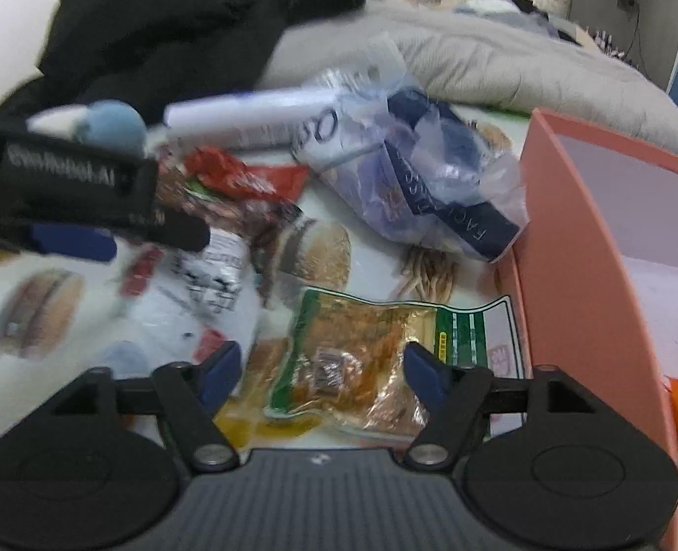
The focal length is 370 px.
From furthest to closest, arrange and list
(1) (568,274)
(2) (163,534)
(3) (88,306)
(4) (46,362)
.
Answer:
(3) (88,306)
(4) (46,362)
(1) (568,274)
(2) (163,534)

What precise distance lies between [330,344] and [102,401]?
153 millimetres

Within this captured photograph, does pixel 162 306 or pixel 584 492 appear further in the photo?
pixel 162 306

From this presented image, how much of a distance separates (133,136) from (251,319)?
0.193 metres

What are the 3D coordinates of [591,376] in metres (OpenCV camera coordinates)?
(0.102, 0.041, 0.118)

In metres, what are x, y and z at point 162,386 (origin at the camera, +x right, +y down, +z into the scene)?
(-0.042, 0.027, 0.078)

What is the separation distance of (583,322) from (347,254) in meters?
0.177

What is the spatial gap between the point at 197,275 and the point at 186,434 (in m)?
0.165

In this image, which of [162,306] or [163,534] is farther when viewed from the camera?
[162,306]

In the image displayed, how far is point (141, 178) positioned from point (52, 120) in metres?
0.255

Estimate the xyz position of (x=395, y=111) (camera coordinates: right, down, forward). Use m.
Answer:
(0.042, -0.117, 0.244)

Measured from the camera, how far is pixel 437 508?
1.77 inches

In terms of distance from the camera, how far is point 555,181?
0.576ft

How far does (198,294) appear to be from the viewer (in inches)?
8.43

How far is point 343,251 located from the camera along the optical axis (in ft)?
0.910

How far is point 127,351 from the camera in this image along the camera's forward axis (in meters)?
0.215

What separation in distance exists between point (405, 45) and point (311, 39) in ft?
0.440

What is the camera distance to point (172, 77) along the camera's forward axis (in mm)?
398

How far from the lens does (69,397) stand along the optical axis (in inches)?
2.57

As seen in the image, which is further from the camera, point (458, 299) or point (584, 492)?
point (458, 299)

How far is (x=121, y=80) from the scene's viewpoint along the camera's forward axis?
0.382 meters

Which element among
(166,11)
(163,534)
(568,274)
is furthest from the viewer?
(166,11)

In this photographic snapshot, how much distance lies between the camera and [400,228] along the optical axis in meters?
0.255
